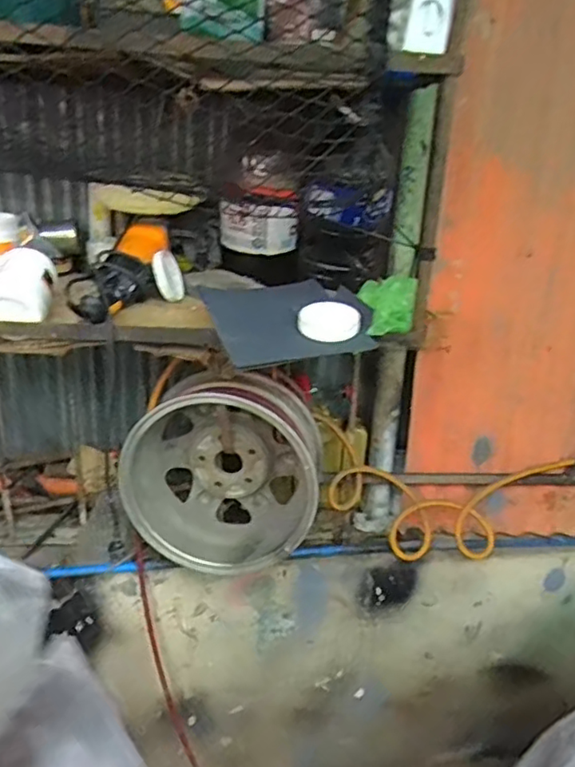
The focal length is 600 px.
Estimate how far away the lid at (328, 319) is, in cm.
97.2
